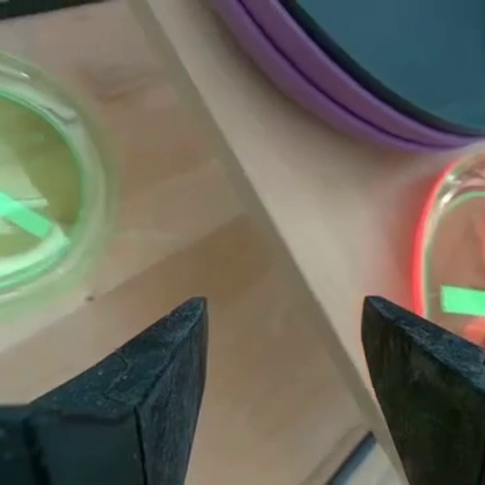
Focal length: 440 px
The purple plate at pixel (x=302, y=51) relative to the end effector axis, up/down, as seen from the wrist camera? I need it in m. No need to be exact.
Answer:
up by 0.07 meters
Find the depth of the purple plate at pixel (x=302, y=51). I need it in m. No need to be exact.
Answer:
0.14 meters
